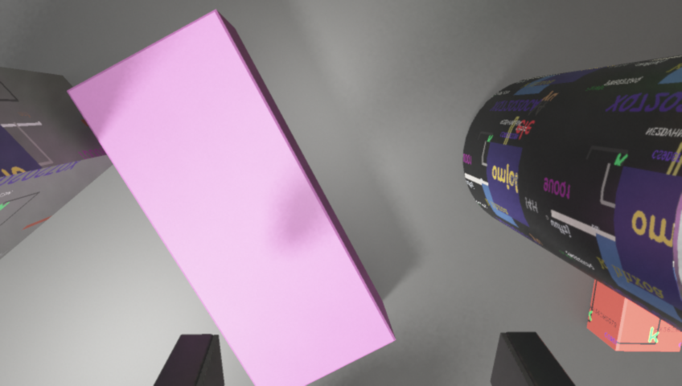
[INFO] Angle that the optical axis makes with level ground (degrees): 79
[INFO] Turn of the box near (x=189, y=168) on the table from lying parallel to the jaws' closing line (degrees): 62
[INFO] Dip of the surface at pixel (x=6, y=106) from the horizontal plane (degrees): 90
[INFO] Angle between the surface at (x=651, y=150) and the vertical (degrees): 0
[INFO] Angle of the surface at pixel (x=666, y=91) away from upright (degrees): 0
